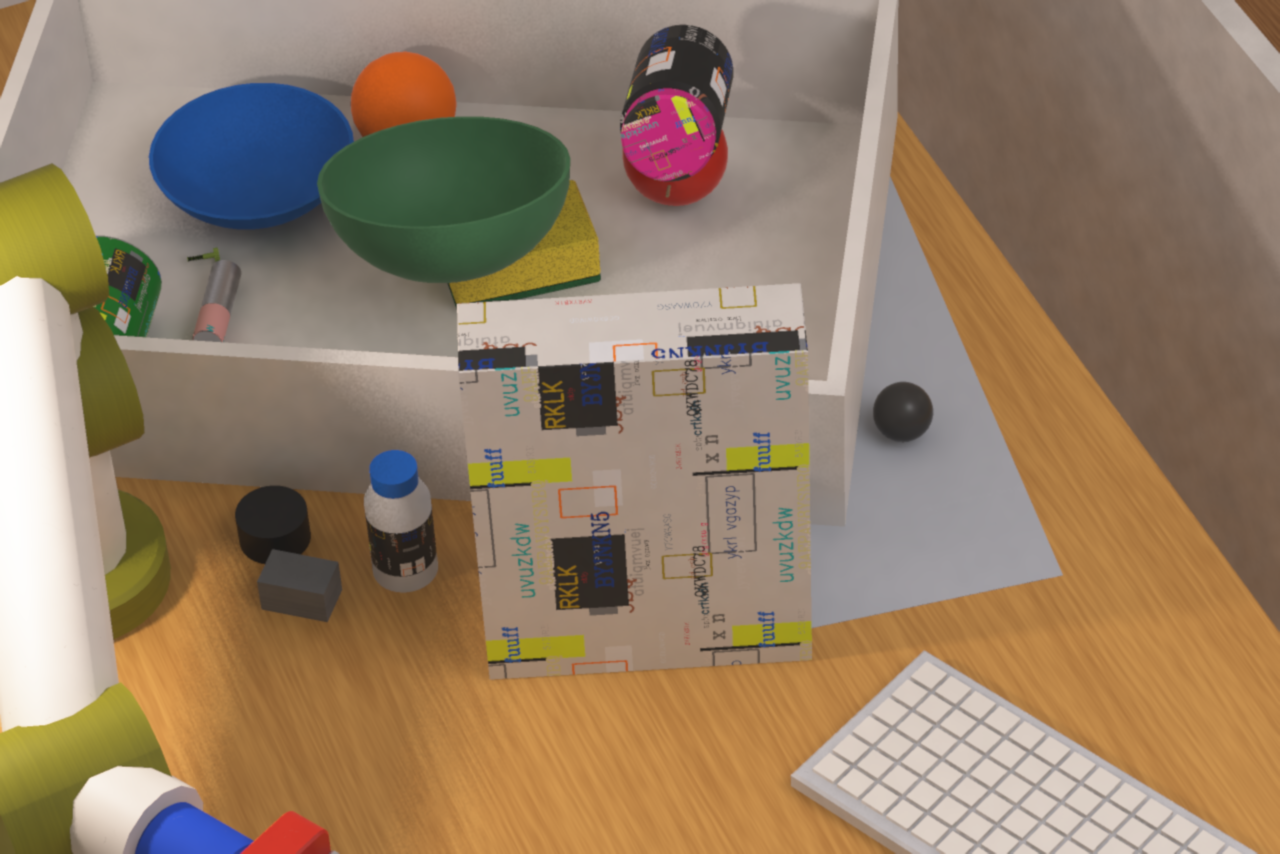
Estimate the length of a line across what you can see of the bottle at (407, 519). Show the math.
Physical size ≈ 4.1 cm
Edge pixels: (367, 524), (432, 517)
Size in the image = √((432 - 367)² + (524 - 517)²) = 65 px
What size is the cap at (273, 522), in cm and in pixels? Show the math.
Physical size ≈ 4.6 cm
Edge pixels: (237, 529), (308, 517)
Size in the image = √((308 - 237)² + (529 - 517)²) = 72 px
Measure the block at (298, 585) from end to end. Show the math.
Physical size ≈ 5.3 cm
Edge pixels: (259, 578), (340, 593)
Size in the image = √((340 - 259)² + (593 - 578)²) = 82 px
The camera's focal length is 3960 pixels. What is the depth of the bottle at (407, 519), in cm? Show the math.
Distance = focal length · physical size / size in the image = 3960 · 4.1 / 65 = 249.8 cm
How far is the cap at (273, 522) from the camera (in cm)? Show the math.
Distance = focal length · physical size / size in the image = 3960 · 4.6 / 72 = 253.0 cm
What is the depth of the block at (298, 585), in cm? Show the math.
Distance = focal length · physical size / size in the image = 3960 · 5.3 / 82 = 256.0 cm
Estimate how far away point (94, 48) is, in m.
2.87
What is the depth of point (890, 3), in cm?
273.9
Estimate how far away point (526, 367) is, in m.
2.29
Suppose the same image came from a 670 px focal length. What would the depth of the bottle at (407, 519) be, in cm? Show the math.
Distance = focal length · physical size / size in the image = 670 · 4.1 / 65 = 42.3 cm
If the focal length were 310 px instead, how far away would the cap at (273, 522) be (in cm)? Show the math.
Distance = focal length · physical size / size in the image = 310 · 4.6 / 72 = 19.8 cm
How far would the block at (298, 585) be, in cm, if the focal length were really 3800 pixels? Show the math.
Distance = focal length · physical size / size in the image = 3800 · 5.3 / 82 = 245.6 cm
